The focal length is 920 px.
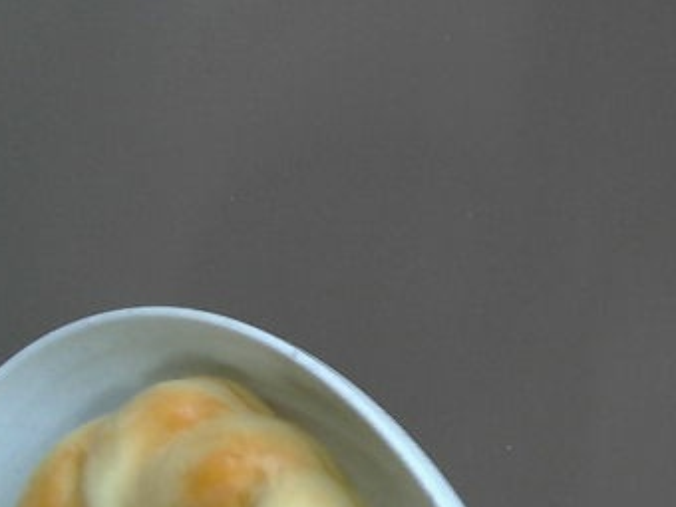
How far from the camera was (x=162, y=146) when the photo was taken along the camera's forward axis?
1.518 feet

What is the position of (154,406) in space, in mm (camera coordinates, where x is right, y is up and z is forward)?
(-40, -34, 209)

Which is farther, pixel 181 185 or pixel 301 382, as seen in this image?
pixel 181 185

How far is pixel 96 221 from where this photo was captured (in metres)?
0.49

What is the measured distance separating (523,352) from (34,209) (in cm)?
29.3

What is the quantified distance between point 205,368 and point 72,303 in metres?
0.29

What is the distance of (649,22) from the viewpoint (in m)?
0.32

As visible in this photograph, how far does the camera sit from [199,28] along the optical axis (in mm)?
452

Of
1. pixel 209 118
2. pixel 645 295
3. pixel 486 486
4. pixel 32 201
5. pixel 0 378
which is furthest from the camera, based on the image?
pixel 32 201

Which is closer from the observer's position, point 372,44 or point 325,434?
point 325,434

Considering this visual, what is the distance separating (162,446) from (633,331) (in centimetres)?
18.5

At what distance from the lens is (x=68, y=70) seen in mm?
506

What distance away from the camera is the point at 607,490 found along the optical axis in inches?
12.70

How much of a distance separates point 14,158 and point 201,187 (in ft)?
0.45

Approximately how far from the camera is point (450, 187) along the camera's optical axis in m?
0.37

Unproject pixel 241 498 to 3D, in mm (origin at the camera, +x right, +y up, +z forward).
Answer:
(-19, -49, 189)

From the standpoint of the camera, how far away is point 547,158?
34.3 cm

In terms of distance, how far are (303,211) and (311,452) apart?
8.69 inches

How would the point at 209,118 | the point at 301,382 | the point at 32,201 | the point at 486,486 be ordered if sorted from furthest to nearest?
the point at 32,201
the point at 209,118
the point at 486,486
the point at 301,382

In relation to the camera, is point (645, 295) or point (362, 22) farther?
point (362, 22)

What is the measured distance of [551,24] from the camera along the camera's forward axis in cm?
34.5

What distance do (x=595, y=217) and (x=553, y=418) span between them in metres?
0.08

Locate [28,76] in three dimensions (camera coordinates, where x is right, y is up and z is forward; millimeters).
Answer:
(-166, 96, 524)
